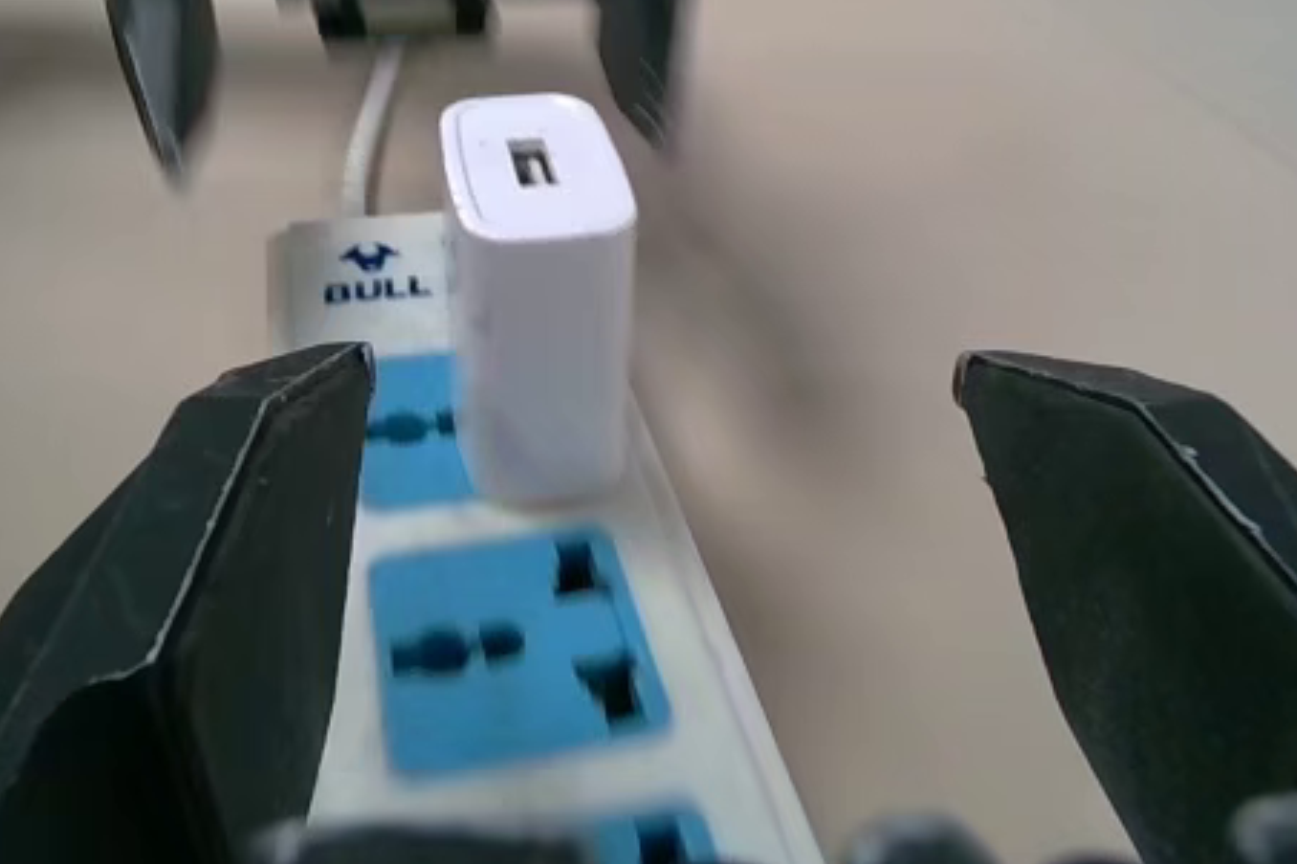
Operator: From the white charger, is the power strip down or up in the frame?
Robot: down
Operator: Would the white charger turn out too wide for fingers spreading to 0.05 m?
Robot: no
